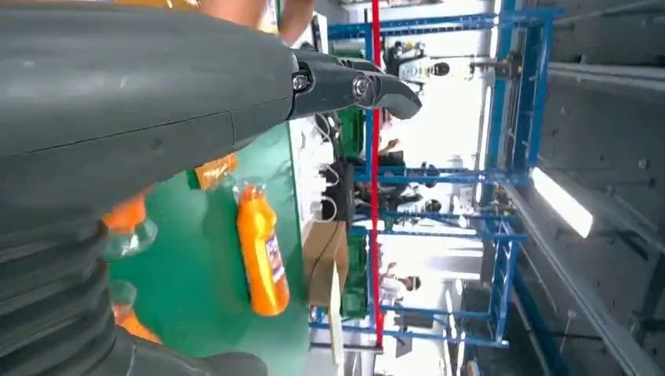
What is the distance between the camera and point (x=153, y=247)? Use inches. Format: JSON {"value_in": 16.4}
